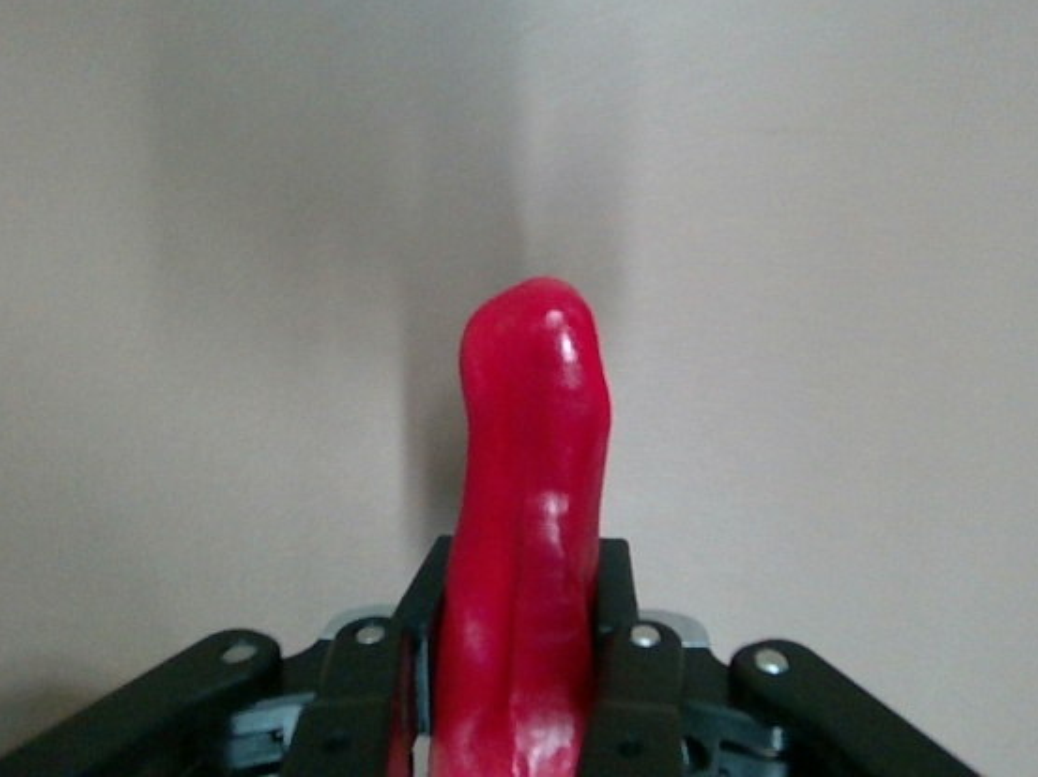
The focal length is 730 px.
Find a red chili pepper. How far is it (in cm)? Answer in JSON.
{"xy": [517, 635], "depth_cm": 12.3}
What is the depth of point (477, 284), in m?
0.220
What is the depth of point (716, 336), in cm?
23.1
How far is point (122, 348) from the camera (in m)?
0.211
